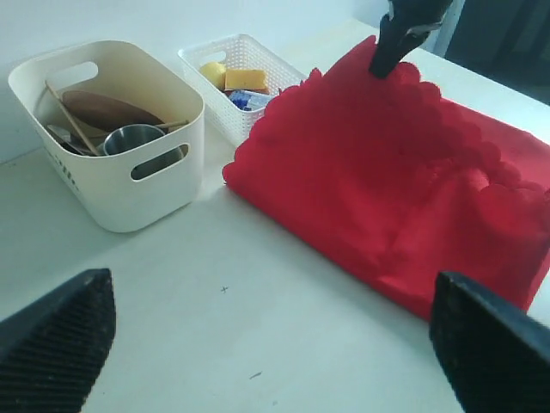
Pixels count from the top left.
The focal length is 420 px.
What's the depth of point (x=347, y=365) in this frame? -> Its depth is about 44.5 cm.
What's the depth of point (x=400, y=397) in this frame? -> Its depth is about 42.6 cm.
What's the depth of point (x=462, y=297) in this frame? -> Its depth is about 10.3 cm.
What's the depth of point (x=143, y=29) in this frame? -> Its depth is about 66.6 cm.
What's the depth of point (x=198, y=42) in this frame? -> Its depth is about 76.0 cm.
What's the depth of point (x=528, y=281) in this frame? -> Its depth is about 45.5 cm.
